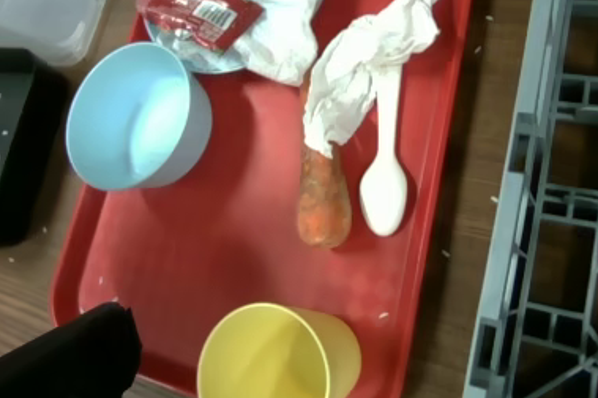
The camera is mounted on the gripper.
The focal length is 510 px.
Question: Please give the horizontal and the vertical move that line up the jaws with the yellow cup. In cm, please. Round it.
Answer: left: 6, then down: 18

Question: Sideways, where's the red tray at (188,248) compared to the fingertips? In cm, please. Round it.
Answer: left: 14

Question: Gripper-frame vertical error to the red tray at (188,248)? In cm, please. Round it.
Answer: down: 17

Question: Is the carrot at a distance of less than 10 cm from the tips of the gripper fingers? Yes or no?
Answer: no

